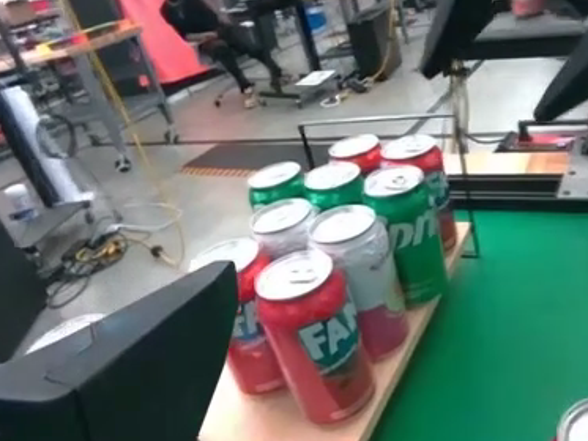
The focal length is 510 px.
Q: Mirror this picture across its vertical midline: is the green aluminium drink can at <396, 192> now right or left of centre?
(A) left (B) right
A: A
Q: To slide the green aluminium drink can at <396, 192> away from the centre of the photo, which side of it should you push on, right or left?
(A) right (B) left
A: B
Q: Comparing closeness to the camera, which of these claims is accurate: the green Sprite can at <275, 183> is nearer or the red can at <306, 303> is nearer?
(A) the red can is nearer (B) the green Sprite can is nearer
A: A
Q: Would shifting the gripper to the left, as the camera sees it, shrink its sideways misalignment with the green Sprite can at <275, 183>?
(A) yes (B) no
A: A
